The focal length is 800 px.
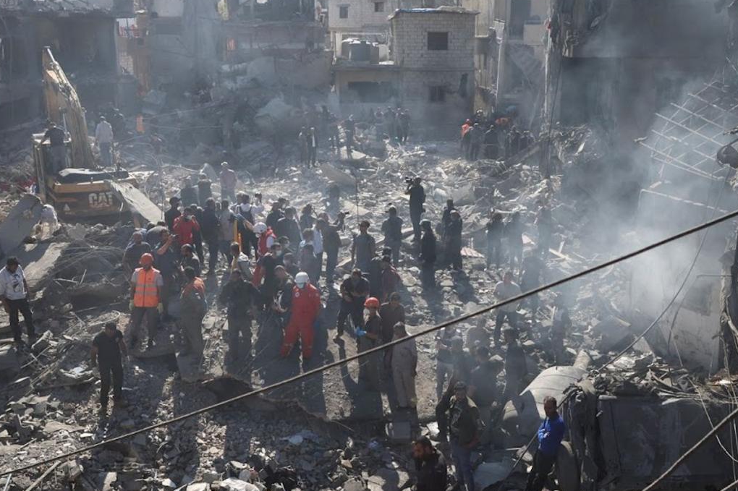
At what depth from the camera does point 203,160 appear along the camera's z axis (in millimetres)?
27960

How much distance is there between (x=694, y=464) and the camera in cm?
831

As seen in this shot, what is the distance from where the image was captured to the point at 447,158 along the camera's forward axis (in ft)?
92.6

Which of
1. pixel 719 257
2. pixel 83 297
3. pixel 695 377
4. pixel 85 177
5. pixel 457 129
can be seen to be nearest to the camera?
pixel 695 377

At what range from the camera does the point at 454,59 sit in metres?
34.5

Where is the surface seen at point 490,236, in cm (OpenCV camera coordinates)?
(246, -17, 1578)

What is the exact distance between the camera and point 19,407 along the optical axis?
35.7 ft

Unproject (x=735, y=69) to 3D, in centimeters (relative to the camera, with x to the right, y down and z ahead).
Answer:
(852, -413, 1761)

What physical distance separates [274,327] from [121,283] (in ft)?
11.1

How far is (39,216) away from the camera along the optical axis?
16.5 metres

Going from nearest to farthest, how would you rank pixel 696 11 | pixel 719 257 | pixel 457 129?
1. pixel 719 257
2. pixel 696 11
3. pixel 457 129

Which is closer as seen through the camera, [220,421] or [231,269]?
[220,421]

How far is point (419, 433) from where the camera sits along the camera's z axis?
10.3m

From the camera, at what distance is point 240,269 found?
12381 millimetres

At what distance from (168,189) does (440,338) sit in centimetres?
1338

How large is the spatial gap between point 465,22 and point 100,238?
22661mm

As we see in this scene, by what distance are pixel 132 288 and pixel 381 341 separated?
374cm

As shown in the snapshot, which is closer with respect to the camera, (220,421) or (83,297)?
(220,421)

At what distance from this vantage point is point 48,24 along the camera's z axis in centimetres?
3582

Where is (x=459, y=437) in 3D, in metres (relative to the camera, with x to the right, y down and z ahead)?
(1.03, 2.15, 8.82)

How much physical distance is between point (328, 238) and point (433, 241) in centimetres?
190

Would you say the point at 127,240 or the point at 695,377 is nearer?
the point at 695,377

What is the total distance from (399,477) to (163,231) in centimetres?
608
